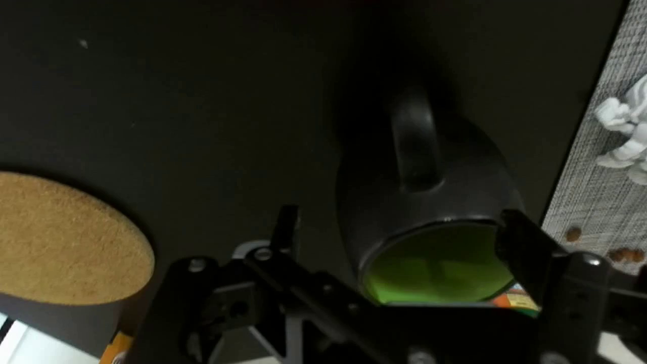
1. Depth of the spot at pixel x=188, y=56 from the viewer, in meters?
0.213 meters.
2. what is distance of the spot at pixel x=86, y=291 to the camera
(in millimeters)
371 millimeters.
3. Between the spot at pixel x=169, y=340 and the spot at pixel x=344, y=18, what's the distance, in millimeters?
178 millimeters.
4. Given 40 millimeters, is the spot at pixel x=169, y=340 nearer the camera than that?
Nope.
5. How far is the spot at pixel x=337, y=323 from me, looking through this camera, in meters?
0.081 meters.
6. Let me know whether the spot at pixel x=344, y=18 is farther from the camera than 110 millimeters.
Yep.
